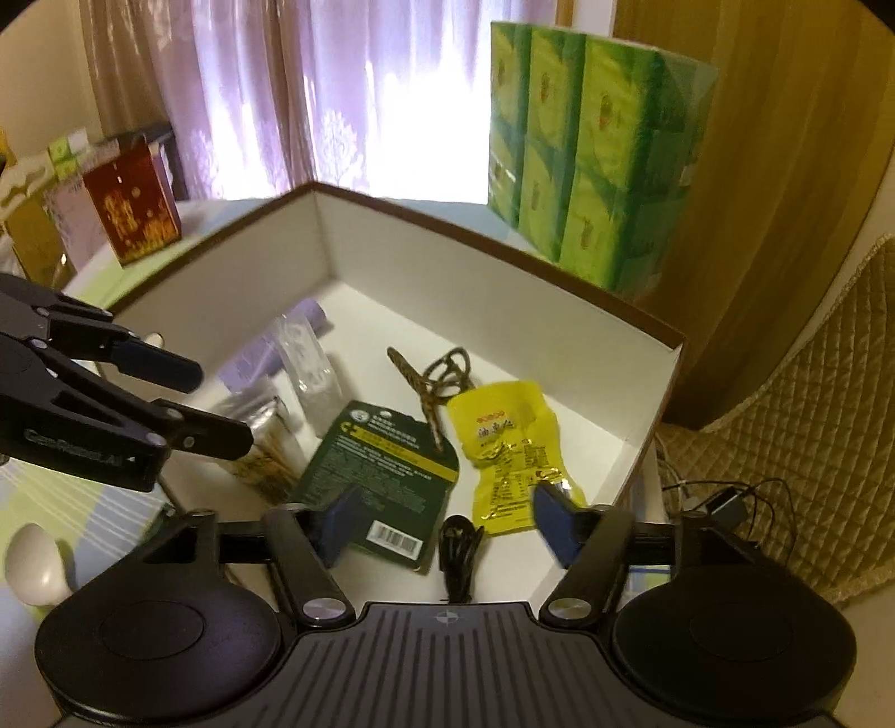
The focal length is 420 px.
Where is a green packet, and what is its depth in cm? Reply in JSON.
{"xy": [385, 470], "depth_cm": 26.1}
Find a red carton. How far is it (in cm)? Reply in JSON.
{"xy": [134, 208], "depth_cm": 40.8}
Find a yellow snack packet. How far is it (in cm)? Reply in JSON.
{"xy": [504, 448], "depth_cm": 27.8}
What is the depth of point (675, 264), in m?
0.54
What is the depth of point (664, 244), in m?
0.36
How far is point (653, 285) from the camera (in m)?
0.40
